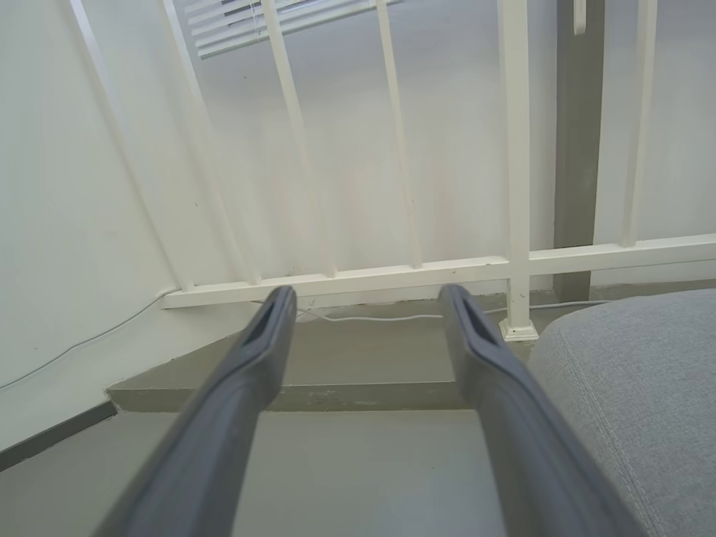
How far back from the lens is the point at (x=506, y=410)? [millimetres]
71
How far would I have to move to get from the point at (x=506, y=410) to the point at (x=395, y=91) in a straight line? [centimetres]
66.7
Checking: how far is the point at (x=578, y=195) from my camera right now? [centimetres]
83.0
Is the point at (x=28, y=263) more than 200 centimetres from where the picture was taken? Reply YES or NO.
NO
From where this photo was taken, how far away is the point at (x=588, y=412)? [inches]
12.5
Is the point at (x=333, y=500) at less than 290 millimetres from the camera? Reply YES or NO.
NO
